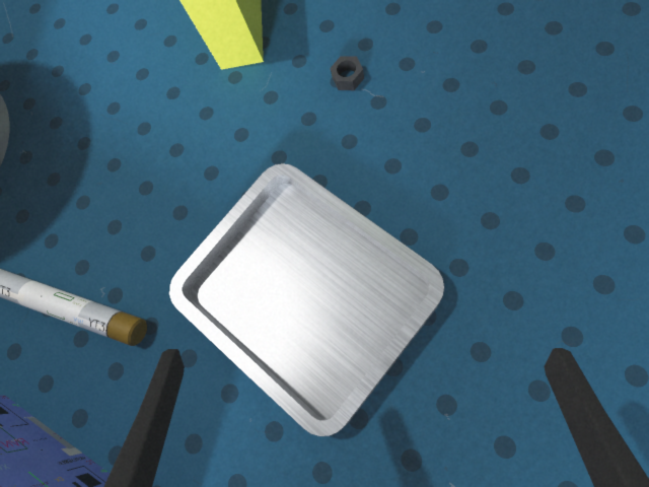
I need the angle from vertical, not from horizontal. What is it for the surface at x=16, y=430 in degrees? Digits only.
0
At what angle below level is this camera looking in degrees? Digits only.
71
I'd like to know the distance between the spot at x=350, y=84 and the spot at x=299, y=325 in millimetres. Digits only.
133
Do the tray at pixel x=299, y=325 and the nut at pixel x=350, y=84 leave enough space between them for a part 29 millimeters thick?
yep
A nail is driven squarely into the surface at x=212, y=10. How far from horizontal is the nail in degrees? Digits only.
0
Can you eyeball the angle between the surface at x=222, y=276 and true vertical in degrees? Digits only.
90
